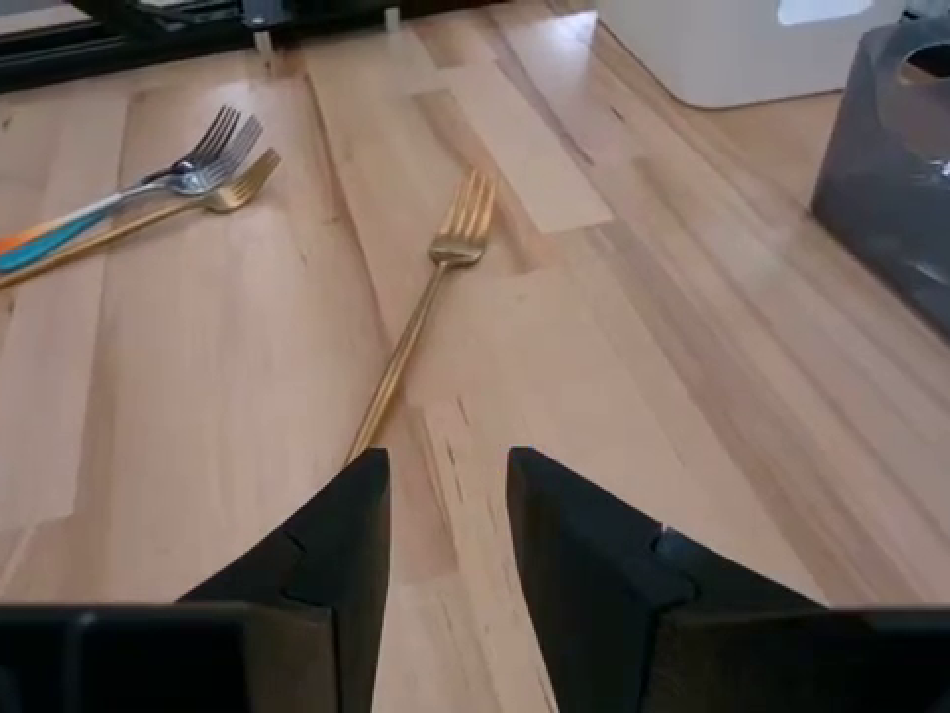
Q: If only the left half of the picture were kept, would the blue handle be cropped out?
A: no
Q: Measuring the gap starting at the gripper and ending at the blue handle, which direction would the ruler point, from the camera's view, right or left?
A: left
